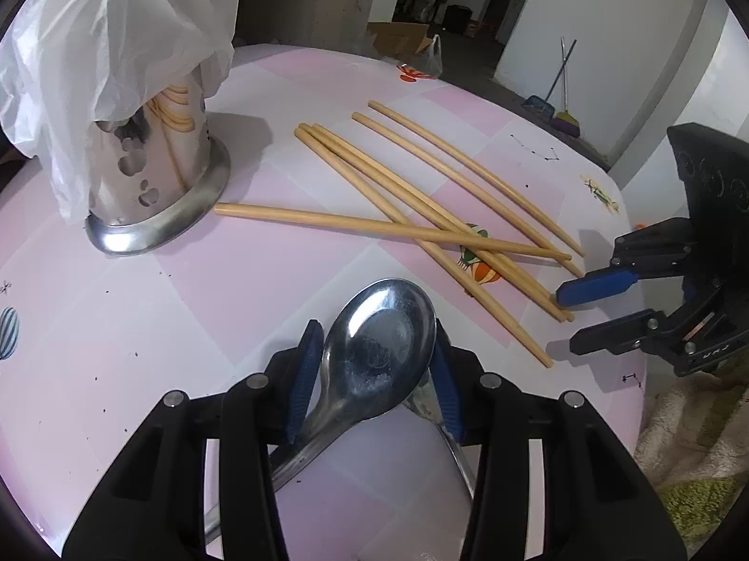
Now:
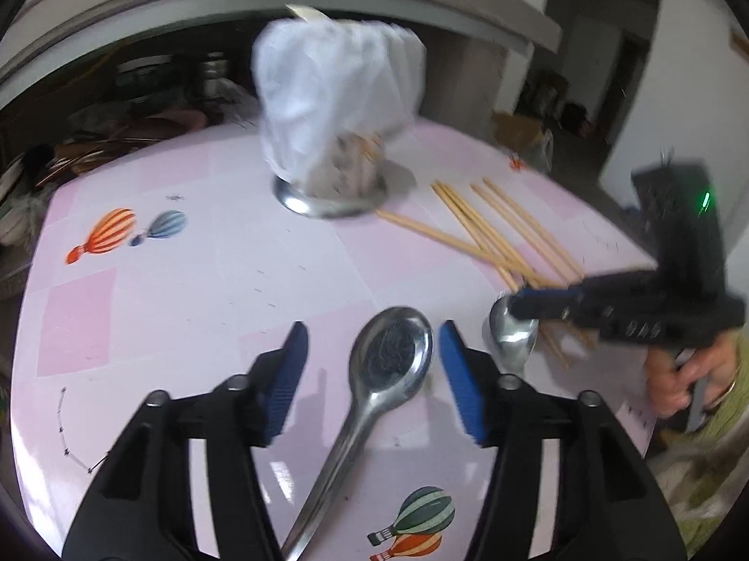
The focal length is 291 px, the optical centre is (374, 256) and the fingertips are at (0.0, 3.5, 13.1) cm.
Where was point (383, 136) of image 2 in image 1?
[192, 88]
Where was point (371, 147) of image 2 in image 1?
[173, 112]
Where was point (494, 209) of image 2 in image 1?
[394, 144]
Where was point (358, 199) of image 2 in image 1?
[185, 197]
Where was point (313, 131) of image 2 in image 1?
[61, 144]
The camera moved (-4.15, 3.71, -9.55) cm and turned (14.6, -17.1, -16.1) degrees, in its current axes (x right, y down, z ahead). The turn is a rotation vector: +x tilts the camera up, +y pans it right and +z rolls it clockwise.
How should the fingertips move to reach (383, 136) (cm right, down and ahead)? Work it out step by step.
In image 1: (192, 88)
Lens distortion: too large to triangulate
Estimated depth ≈ 24.5 cm
Right of the camera ≈ 0.8 cm
Down from the camera ≈ -10.7 cm
Offset = (right, down, depth) − fingertips = (0.8, -10.7, 24.5) − (0.0, 3.5, 13.1) = (0.8, -14.2, 11.4) cm
Between the fingers? no
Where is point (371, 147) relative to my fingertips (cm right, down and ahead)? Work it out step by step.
In image 1: (173, 112)
Lens distortion: too large to triangulate
Estimated depth ≈ 23.7 cm
Right of the camera ≈ -0.3 cm
Down from the camera ≈ -9.3 cm
Offset = (right, down, depth) − fingertips = (-0.3, -9.3, 23.7) − (0.0, 3.5, 13.1) = (-0.3, -12.8, 10.6) cm
Between the fingers? no
